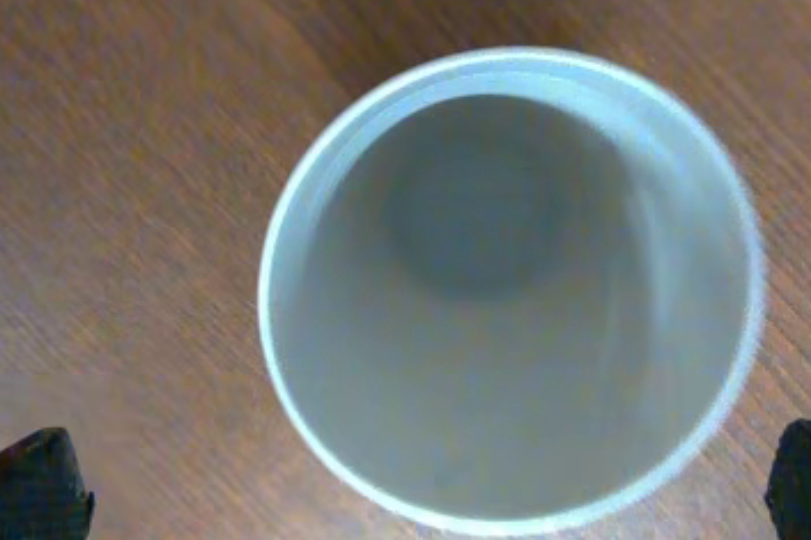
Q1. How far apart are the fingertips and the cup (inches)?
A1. 4.3 inches

